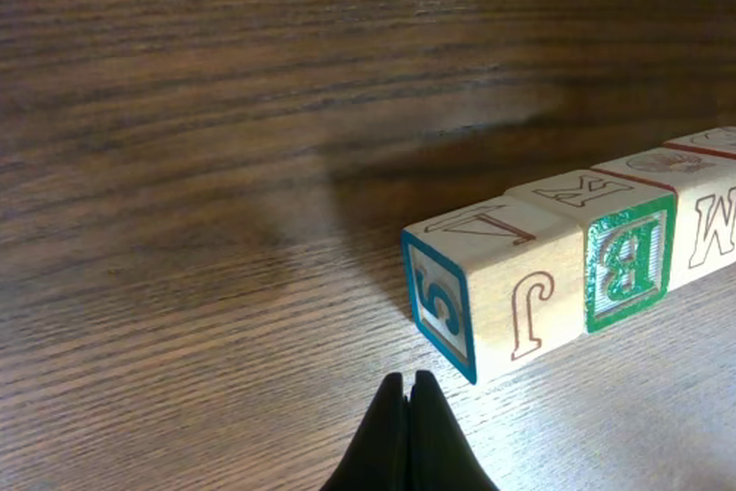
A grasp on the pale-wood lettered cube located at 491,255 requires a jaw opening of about 4.2 centimeters.
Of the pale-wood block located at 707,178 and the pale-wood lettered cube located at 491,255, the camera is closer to the pale-wood lettered cube.
